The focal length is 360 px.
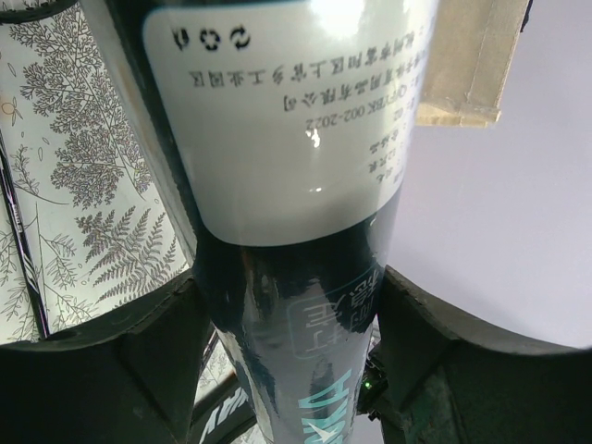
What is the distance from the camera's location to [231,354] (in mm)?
127

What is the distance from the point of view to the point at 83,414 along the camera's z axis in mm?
61

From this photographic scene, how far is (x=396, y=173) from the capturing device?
85 mm

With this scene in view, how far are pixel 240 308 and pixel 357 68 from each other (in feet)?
0.22

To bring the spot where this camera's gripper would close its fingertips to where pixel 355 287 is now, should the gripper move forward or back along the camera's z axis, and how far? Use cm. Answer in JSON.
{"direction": "back", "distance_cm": 5.0}

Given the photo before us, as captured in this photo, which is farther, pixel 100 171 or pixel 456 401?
pixel 100 171

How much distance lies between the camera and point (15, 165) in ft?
0.76

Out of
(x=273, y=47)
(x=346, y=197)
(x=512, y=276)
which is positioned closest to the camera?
(x=273, y=47)

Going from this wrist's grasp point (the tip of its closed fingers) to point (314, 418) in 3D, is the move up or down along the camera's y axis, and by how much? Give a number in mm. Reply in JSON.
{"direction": "down", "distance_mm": 63}

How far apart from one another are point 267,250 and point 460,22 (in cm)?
28.6

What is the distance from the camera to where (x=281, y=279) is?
8.7 centimetres

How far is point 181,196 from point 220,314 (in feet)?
0.15

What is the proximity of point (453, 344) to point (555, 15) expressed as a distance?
0.61 m

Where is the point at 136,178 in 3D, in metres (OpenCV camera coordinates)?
(-0.142, -0.041, 0.317)

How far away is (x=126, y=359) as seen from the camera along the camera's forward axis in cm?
7.1

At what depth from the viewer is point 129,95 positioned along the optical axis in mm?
67

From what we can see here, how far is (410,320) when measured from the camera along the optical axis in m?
0.10

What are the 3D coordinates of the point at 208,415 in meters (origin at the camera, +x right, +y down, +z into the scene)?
(-0.134, 0.286, 0.538)

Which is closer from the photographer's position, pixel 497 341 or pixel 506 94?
pixel 497 341

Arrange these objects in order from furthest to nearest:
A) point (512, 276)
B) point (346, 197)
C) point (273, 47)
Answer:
point (512, 276), point (346, 197), point (273, 47)

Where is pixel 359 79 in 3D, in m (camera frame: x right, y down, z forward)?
(0.011, -0.025, 0.061)

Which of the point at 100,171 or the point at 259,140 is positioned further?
the point at 100,171

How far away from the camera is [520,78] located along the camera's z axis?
0.55m

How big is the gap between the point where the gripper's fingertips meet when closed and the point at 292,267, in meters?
0.07

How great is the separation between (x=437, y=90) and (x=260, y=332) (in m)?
0.26

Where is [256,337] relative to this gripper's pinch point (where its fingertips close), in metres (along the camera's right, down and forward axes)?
(-0.010, 0.014, -0.043)
